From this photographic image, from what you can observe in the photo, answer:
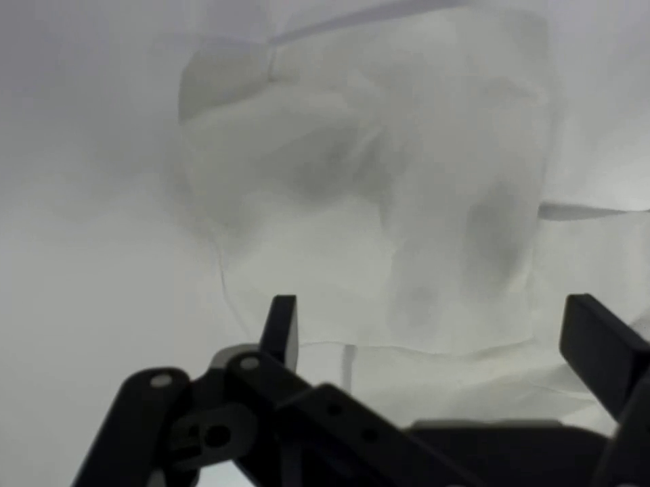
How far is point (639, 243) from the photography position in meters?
0.18

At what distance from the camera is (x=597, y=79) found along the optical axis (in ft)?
0.53

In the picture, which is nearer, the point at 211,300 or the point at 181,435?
the point at 181,435

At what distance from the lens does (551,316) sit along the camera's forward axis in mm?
187

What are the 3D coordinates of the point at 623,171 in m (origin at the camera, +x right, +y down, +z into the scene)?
(0.105, -0.025, 0.172)

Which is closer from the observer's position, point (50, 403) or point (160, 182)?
point (160, 182)

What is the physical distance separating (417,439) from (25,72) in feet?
0.58

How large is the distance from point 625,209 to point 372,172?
93 millimetres

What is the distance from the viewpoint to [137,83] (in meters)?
0.17

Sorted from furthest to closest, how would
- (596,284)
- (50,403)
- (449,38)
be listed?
(50,403)
(596,284)
(449,38)

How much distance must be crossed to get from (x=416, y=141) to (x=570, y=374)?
11.2 cm

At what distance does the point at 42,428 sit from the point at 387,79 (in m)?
0.22

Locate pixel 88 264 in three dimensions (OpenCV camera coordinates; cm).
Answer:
(-9.5, 0.9, 20.3)

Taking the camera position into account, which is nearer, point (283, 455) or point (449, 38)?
point (283, 455)

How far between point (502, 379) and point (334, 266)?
0.273 feet

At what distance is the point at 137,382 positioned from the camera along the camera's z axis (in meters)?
0.11

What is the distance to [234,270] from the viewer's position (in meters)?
0.20

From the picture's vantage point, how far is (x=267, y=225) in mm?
190

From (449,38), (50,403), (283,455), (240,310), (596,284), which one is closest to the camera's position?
(283,455)

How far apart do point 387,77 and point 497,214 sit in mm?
61

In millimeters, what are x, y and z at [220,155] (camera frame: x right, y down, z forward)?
(-38, -32, 181)

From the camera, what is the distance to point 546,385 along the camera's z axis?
19.7 cm

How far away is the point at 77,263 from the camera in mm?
203
